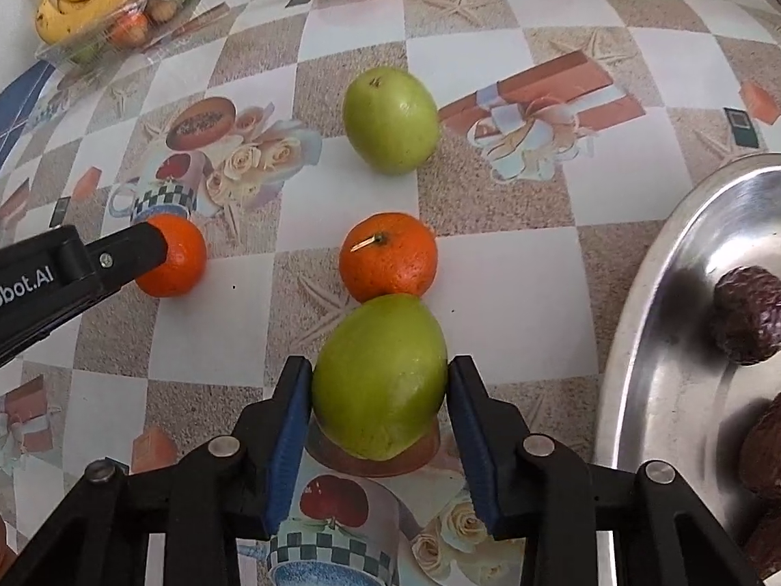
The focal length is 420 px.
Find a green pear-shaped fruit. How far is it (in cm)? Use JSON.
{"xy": [378, 377], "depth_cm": 10.8}
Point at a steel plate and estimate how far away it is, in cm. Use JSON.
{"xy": [675, 403], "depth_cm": 12.2}
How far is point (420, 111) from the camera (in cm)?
15.5
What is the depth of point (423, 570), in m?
0.122
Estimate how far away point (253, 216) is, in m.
0.201
